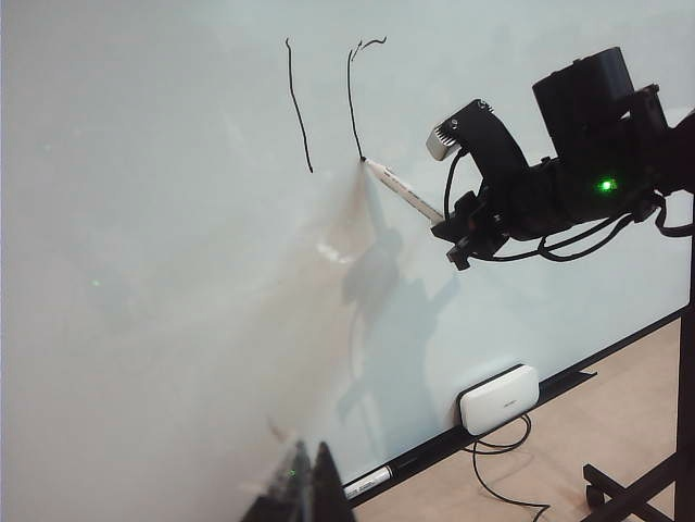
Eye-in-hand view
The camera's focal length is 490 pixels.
From this vantage point, how far off is point (447, 447)? A rough figure will do.
around 67 centimeters
Please report the distance between the lens and point (218, 289). A rough figure will do.
around 51 centimeters
how far away is point (447, 447) from point (50, 262)
A rough figure will do.
around 52 centimeters
Say whether point (50, 262) sits closer to the lens than point (325, 96) does. Reply YES or NO.
YES
Which is the far one, point (387, 286) or point (545, 445)?
point (545, 445)
How far is point (313, 177) from where the picture was taken? A rough figure will do.
around 52 centimeters
